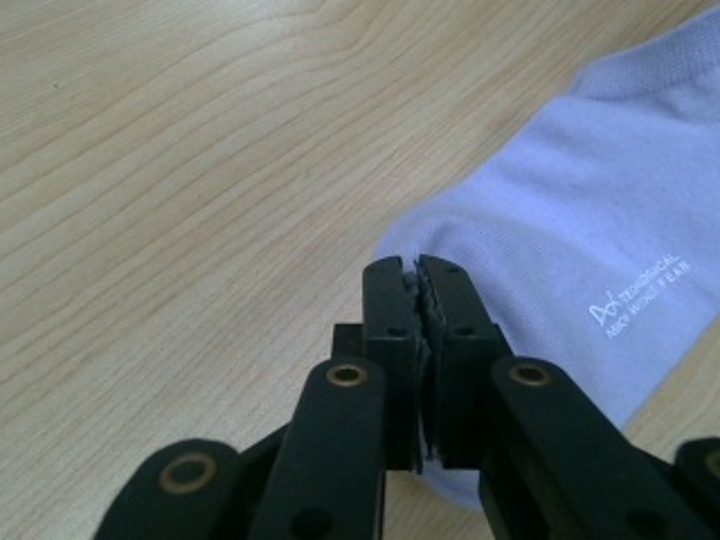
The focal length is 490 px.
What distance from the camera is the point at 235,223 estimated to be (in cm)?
15.7

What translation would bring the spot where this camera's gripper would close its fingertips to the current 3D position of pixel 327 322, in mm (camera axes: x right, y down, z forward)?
(-19, 8, 31)

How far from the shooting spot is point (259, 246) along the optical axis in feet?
0.506

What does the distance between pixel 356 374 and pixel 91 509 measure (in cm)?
9.3

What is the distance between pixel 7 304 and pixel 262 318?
75 millimetres

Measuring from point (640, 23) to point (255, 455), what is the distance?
23.2cm

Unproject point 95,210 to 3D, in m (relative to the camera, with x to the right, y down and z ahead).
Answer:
(-0.085, -0.019, 0.157)

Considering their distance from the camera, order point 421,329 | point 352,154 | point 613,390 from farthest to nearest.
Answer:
point 352,154
point 613,390
point 421,329

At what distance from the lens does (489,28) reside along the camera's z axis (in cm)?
19.9

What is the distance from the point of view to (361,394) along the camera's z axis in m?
0.068

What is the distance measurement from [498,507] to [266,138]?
0.140 meters

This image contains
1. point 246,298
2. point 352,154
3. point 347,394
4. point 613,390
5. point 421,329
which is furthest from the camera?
point 352,154

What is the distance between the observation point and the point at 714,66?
178mm

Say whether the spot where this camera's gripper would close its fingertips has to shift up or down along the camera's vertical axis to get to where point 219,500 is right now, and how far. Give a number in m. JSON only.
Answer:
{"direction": "down", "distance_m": 0.018}

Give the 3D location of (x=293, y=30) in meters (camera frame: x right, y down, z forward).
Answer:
(-0.026, -0.095, 0.194)

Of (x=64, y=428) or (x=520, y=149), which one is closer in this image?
(x=64, y=428)

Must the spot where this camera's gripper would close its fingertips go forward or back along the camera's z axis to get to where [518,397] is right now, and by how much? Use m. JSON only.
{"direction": "back", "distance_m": 0.049}

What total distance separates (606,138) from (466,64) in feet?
0.199

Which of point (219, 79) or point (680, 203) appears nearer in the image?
point (680, 203)

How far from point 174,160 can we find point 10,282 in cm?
6.2

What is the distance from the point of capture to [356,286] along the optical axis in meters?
0.150

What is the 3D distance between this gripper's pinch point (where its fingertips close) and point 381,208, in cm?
5.6

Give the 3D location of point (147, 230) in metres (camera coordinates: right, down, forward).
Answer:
(-0.068, -0.013, 0.155)

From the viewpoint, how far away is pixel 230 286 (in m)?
0.148

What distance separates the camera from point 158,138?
170 mm

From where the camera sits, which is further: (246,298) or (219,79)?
(219,79)

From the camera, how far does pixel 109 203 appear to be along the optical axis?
0.158 meters
